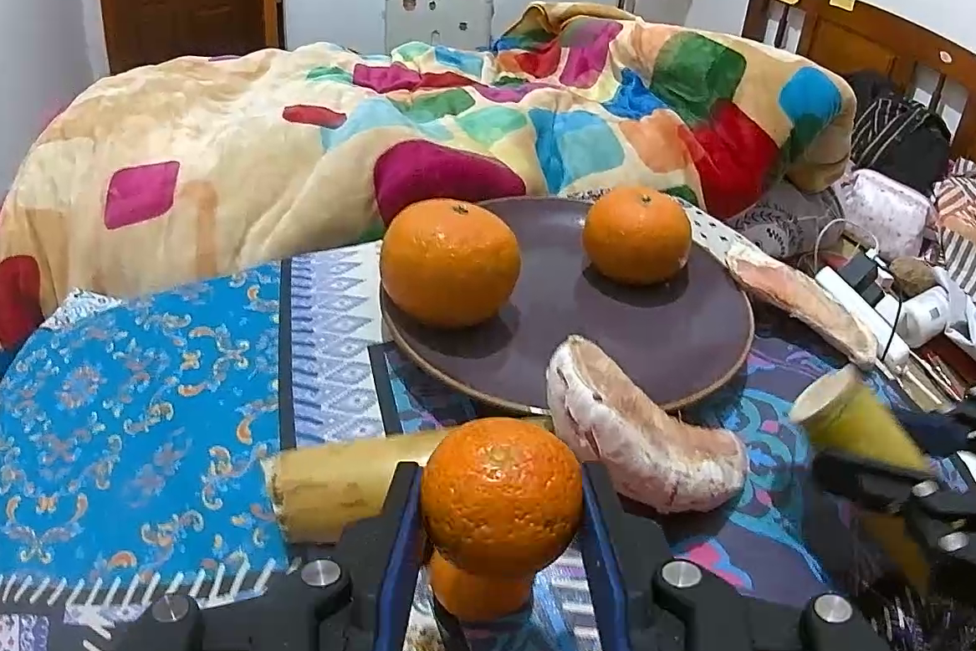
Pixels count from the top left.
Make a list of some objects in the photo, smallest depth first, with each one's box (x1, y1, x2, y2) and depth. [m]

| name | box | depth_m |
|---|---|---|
| yellow cylindrical tube | [264, 429, 449, 544] | 0.154 |
| peeled pomelo segment | [546, 336, 749, 513] | 0.156 |
| dark round plate | [381, 197, 754, 413] | 0.253 |
| peeled pomelo segment | [723, 243, 877, 370] | 0.265 |
| white power strip | [816, 267, 911, 374] | 0.526 |
| white pouch | [833, 168, 932, 261] | 0.724 |
| black backpack | [846, 71, 951, 197] | 0.789 |

